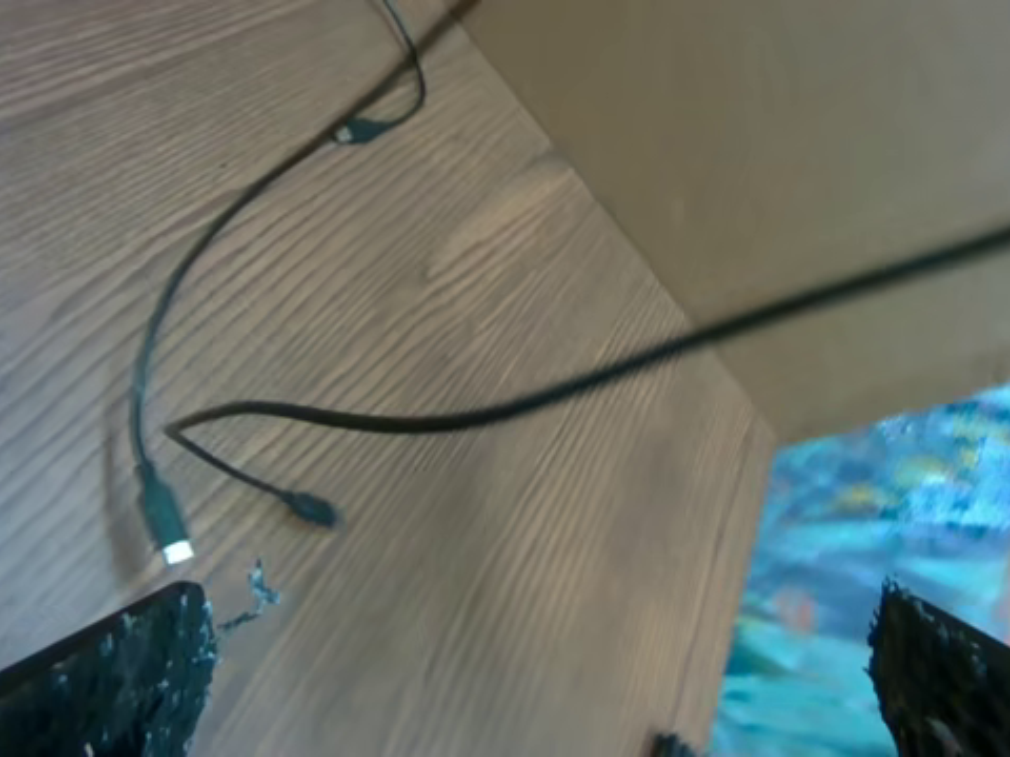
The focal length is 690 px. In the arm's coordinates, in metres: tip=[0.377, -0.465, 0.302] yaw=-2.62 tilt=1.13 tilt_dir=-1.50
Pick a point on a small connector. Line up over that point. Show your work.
Small connector: at (158, 503)
Spot straight below the gripper: (71, 699)
Gap right in the image ≈ 0.012 m
Gap up in the image ≈ 0.090 m
Image right, in the arm's axes = (cos(yaw), sin(yaw)) = (cos(-2.62), sin(-2.62)) = (-0.867, -0.498)
Image up, in the arm's axes = (-sin(yaw), cos(yaw)) = (0.498, -0.867)
Move = gap right × image right + gap up × image up = 0.012 × (-0.867, -0.498) + 0.090 × (0.498, -0.867) = (0.034, -0.084) m
Goal = tip + move = (0.377, -0.465) + (0.034, -0.084) = (0.411, -0.549) m
Length of the move = √(0.034² + (-0.084)²) = 0.091 m
Lined up already (within 0.02 m)? 0.091 ≥ 0.02, so no
